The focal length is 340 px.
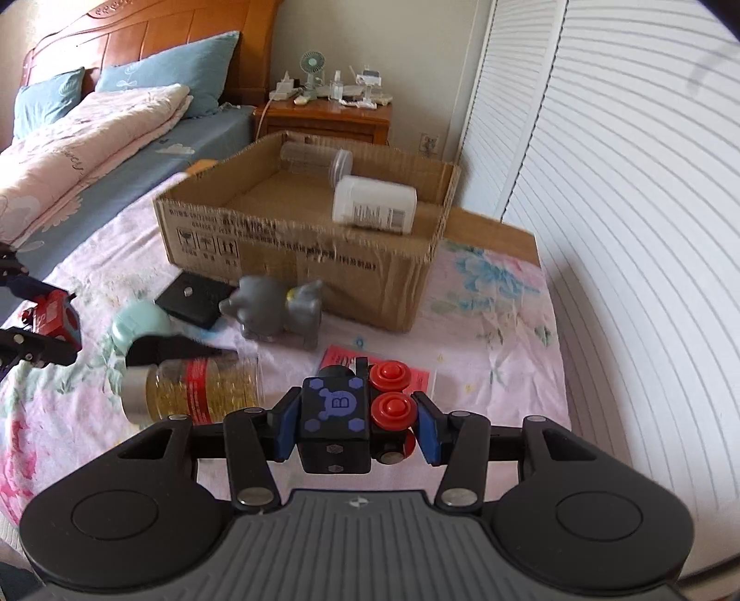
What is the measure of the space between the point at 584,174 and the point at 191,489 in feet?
1.958

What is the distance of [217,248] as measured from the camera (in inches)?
10.90

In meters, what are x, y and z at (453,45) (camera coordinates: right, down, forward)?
(0.387, -1.128, 1.061)

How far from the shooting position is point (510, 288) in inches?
13.43

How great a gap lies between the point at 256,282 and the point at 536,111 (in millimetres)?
696

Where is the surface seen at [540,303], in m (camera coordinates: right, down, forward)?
(0.193, -0.014, 0.332)

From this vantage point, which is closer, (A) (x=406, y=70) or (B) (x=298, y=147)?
(B) (x=298, y=147)

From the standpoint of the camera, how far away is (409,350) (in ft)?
0.897

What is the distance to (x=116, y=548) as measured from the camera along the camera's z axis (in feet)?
0.115

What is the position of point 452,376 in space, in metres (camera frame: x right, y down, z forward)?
(0.071, 0.046, 0.258)

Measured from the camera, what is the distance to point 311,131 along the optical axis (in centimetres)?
105.5

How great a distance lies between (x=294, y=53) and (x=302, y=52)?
3.3 centimetres

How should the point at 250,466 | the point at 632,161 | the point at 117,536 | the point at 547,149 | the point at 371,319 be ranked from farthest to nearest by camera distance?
1. the point at 547,149
2. the point at 632,161
3. the point at 371,319
4. the point at 250,466
5. the point at 117,536

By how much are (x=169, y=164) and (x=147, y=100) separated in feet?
1.357

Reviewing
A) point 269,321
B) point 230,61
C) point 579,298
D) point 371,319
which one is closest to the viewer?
point 269,321

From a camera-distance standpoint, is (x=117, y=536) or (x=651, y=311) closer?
(x=117, y=536)

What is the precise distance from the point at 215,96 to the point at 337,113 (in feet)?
1.525

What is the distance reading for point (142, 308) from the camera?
0.810ft

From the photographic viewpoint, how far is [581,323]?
0.426 meters

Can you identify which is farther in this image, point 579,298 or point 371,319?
point 579,298

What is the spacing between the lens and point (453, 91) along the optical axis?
1.214 m

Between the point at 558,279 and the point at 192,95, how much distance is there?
48.14 inches

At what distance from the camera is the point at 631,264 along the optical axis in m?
0.323
